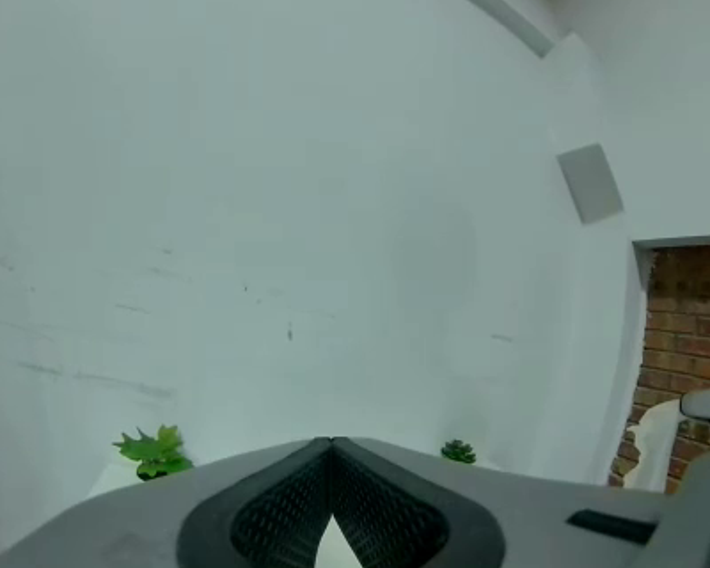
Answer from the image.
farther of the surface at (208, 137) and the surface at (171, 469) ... surface at (208, 137)
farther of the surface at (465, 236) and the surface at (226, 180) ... surface at (465, 236)
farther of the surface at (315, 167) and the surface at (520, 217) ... surface at (520, 217)
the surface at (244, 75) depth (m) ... 0.35
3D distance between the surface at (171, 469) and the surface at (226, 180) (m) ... 0.40
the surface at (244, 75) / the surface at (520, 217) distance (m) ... 0.63
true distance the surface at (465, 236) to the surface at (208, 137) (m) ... 0.47
